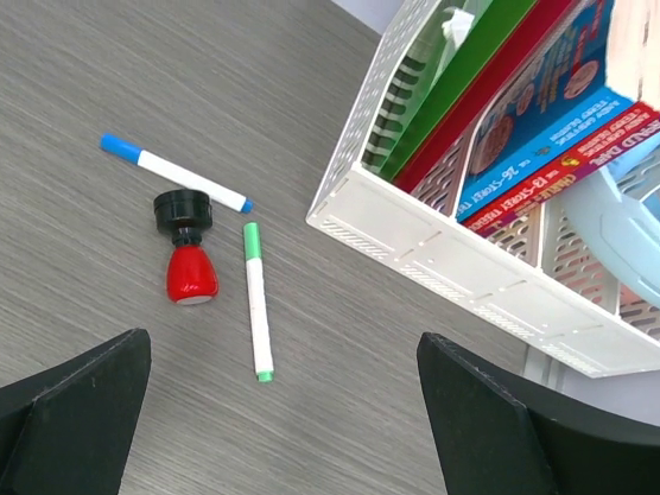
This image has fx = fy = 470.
How far to the left or right of where the gripper is pointing is the rack at (532, 279) in centimeters? Just about 18.4 cm right.
What's the depth of the rack at (532, 279) in this frame in centimeters? I'd say 34.8 cm.
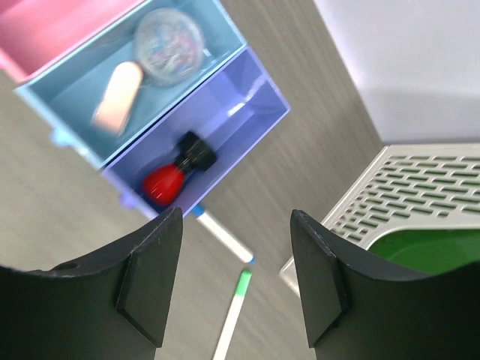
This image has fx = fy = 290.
How far to the left or right of where the gripper is pointing is the light blue bin at (65, 94) in centimeters? Just about 15.9 cm left.
What's the depth of the light blue bin at (65, 94) in this frame in centimeters? I'd say 26.6 cm.
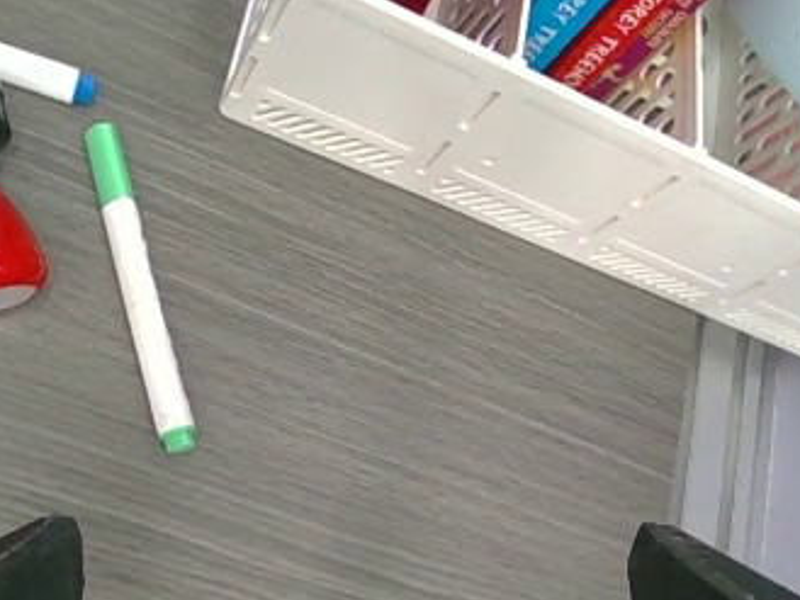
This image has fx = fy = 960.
How far to the left or right of where the gripper is pointing is the rack at (696, 188) in centimeters? Just about 12.7 cm right.
What's the depth of the rack at (696, 188) in this frame in centimeters? I'd say 36.4 cm.
